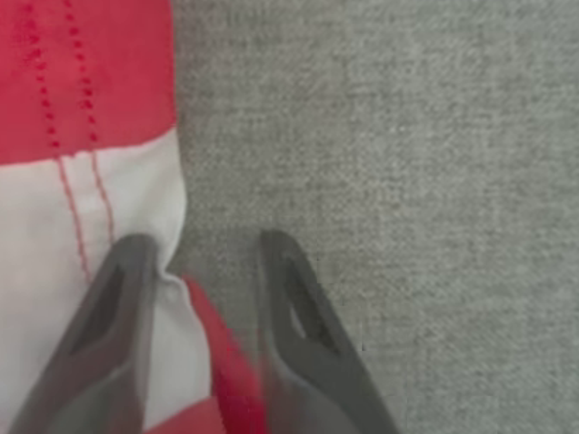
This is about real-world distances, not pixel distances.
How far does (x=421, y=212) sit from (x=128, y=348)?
4.9 cm

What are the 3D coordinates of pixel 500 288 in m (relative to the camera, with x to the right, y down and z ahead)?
(0.032, 0.011, 0.108)

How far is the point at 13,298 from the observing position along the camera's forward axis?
0.103 m

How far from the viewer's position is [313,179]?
0.103 m

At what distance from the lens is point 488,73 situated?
10.4 centimetres

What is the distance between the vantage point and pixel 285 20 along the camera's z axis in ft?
0.327

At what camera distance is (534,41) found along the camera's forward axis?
0.340ft

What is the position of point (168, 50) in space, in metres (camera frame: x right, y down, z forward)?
(-0.017, -0.024, 0.098)

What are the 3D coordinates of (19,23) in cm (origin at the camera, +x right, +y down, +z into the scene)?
(-4.0, -2.9, 9.9)

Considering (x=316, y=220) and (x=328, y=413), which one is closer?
(x=328, y=413)

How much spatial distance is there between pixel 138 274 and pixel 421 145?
0.149 ft

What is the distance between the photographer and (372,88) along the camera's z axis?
0.335 ft

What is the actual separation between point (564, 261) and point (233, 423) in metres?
0.057

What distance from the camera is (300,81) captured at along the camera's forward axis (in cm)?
10.1

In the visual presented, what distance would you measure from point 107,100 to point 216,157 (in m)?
0.018

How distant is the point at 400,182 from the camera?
104 mm

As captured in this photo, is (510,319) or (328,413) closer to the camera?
(328,413)

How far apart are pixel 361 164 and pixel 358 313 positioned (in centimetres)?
2.3

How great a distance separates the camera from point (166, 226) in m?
0.102

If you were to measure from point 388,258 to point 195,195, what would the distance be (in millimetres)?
31

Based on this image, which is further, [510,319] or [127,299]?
[510,319]
